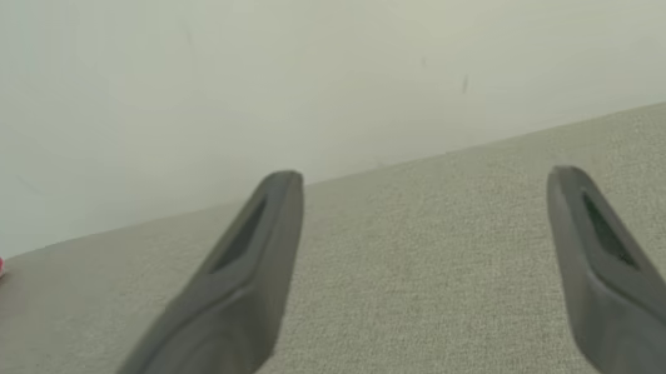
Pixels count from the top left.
Give me the depth of the point at (263, 315). Tell me briefly.
Looks like 3.6 in.
So how far away from us is the point at (317, 166) in this picture? Tell me briefly.
Estimated at 27.8 in.
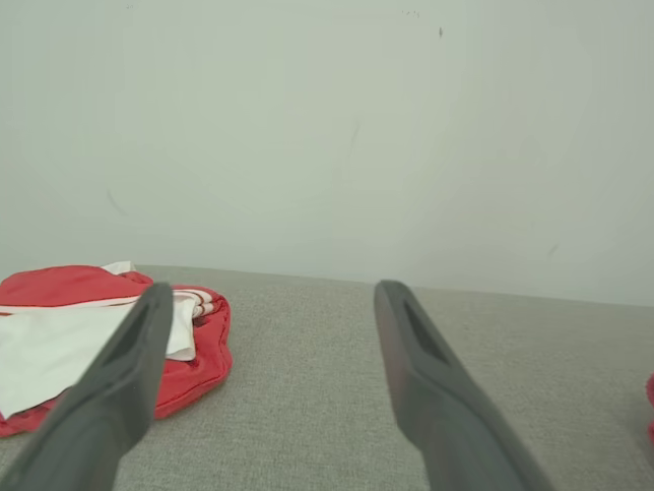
Give me the depth of the point at (105, 452). Tell me briefly.
Looks like 2.7 in.
So how far away from us is the point at (626, 330) in this picture? Tell me briefly.
Estimated at 17.5 in.
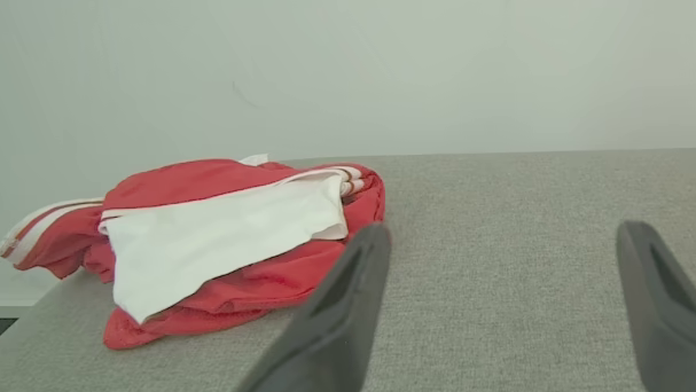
Give me the depth of the point at (210, 61). Tell me briefly.
Looks like 27.8 in.
So how far away from us is the point at (683, 56) in this picture? Tell me briefly.
Estimated at 22.1 in.
